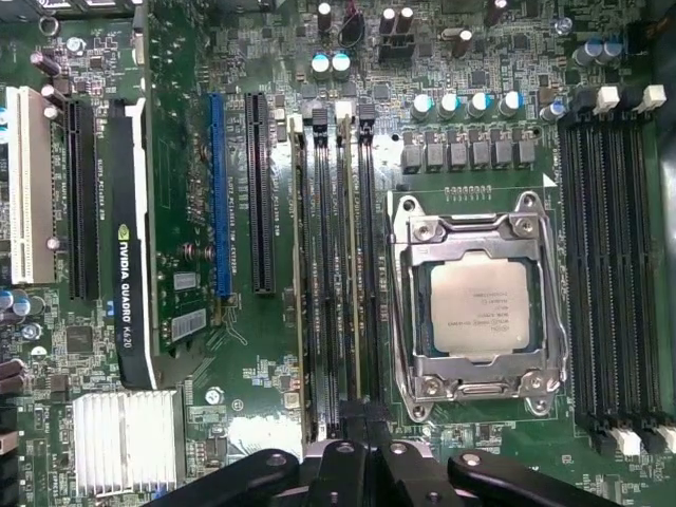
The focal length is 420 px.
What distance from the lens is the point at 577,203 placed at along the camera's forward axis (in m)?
0.190

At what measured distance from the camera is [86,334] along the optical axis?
0.190m

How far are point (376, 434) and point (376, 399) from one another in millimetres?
56

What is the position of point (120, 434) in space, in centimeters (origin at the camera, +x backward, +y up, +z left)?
(-17.9, -7.6, 9.3)

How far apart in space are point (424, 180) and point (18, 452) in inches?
8.83

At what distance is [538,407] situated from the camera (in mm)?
190

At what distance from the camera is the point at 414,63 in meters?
0.195

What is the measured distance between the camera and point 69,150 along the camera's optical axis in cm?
18.6

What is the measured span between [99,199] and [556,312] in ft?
0.708

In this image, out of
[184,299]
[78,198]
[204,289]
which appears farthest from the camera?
[78,198]

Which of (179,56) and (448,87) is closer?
(179,56)

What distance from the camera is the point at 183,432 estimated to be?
0.189 metres

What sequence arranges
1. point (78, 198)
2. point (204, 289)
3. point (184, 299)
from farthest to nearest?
point (78, 198), point (204, 289), point (184, 299)

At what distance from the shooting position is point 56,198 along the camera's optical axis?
0.192 meters

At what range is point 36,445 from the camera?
190 millimetres

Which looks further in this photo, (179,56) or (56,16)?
(56,16)

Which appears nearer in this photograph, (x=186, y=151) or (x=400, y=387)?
(x=186, y=151)

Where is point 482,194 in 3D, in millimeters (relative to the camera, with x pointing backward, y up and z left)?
(-193, 30, -68)

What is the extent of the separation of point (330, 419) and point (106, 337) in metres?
0.110

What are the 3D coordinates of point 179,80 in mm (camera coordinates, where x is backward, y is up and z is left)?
(-145, 62, 55)

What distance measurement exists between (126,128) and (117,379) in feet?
0.400

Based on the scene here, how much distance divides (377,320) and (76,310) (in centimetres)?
13.9

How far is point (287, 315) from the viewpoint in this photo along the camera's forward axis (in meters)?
0.192
